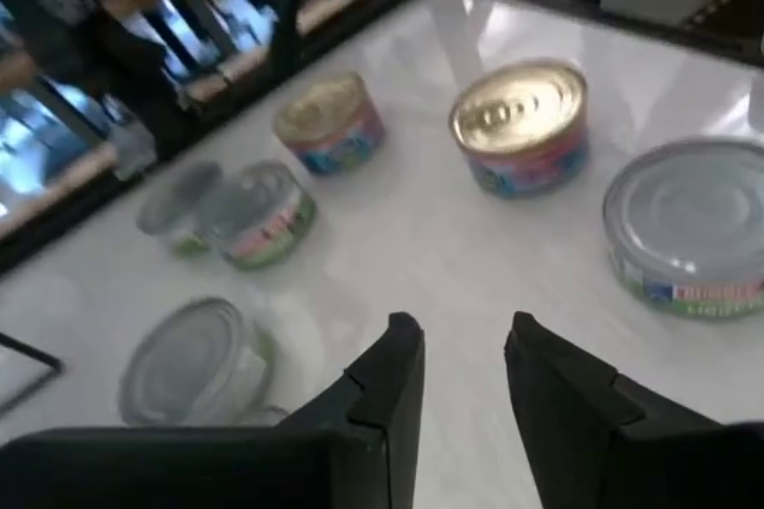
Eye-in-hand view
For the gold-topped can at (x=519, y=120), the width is 3.1 in.
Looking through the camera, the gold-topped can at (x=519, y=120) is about 10.7 in away.
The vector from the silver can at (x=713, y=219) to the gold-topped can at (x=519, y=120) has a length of 4.8 in.
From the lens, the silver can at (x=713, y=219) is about 7.8 in away.
